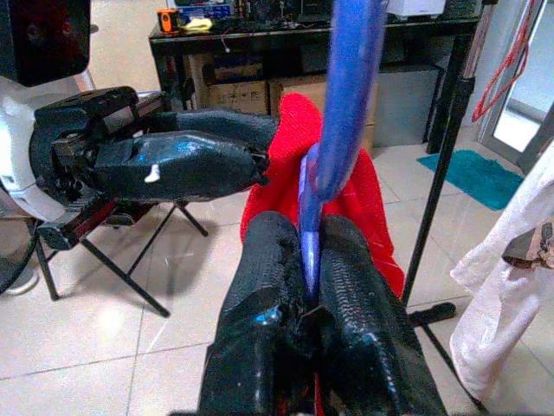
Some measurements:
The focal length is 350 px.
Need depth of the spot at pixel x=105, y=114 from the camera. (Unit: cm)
It's roughly 13.5cm from the lens.

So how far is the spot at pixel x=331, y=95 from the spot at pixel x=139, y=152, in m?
About 0.091m.

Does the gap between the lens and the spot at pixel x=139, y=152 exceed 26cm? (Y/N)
N

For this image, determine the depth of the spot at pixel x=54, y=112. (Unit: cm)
Close to 12.8cm.

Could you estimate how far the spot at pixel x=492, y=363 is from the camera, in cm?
The spot at pixel x=492, y=363 sits about 63.1cm away.

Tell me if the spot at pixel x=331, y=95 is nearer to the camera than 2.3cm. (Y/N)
N

